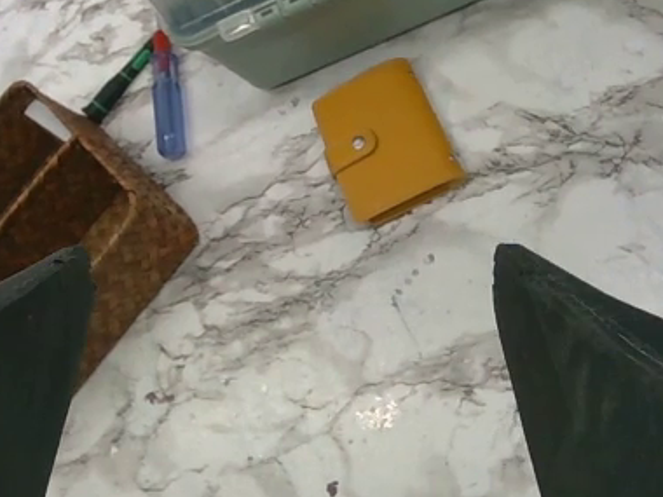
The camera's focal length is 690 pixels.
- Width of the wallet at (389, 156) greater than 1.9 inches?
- yes
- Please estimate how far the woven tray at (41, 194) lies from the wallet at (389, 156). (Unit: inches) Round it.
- 10 inches
